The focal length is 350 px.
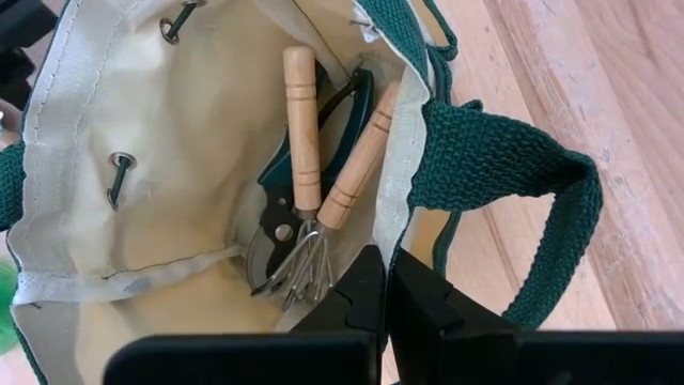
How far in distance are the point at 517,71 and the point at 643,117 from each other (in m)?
0.075

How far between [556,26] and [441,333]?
22.7 cm

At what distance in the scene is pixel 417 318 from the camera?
0.227 ft

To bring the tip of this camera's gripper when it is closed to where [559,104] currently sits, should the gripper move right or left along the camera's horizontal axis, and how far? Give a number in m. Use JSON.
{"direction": "right", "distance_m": 0.121}

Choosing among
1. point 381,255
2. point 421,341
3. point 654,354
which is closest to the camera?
point 654,354

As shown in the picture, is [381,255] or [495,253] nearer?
[381,255]

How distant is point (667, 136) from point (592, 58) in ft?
0.201

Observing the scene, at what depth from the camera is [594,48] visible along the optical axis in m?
0.205

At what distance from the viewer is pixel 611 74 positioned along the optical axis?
20.3cm

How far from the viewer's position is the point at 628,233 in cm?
20.1

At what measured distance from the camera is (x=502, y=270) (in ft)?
0.709

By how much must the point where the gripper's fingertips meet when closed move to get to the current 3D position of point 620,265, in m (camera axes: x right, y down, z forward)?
(0.153, 0.022, 0.092)

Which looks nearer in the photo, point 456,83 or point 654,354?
point 654,354

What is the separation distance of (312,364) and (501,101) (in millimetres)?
221

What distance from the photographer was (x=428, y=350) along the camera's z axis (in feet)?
0.209

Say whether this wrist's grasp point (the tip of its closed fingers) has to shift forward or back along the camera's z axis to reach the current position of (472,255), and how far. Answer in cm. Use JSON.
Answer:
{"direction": "forward", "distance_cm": 11.0}

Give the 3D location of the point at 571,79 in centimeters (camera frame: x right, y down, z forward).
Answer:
(13.7, -7.0, 20.7)

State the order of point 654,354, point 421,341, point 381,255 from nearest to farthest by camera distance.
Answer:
point 654,354
point 421,341
point 381,255

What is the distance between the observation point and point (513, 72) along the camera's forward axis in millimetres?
214

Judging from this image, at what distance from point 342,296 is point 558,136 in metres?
0.198

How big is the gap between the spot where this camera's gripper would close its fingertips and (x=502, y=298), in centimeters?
14.6

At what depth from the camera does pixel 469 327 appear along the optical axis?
2.30 inches

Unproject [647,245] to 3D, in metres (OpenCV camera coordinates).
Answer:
(0.176, 0.029, 0.199)

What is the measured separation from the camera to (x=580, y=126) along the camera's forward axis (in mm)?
206

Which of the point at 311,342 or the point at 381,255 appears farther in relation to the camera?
the point at 381,255

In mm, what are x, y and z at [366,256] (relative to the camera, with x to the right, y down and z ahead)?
(6, 16, 95)

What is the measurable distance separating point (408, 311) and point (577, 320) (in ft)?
0.622
